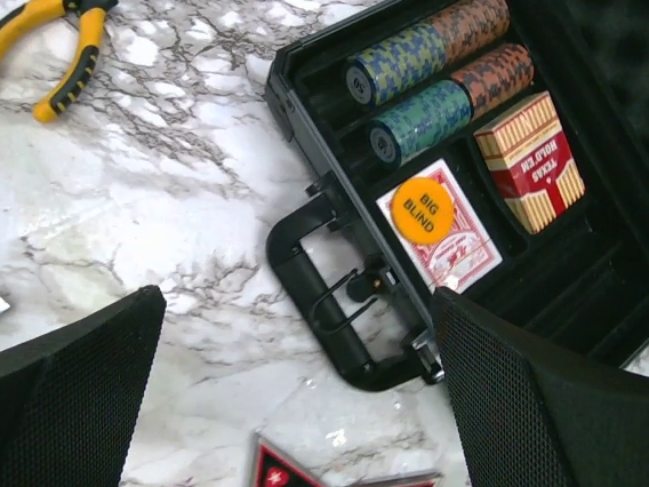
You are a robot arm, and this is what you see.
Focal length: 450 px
So how far away from us is the point at (275,480) in this picture (mm)? Answer: approx. 297 millimeters
What's the length of the vector from the point at (275,480) to the point at (9,42) (mm)? Answer: approx. 327 millimeters
Tell me how far into the scene the point at (9,42) sits, measured from the camera. Use mm. Answer: approx. 270 millimeters
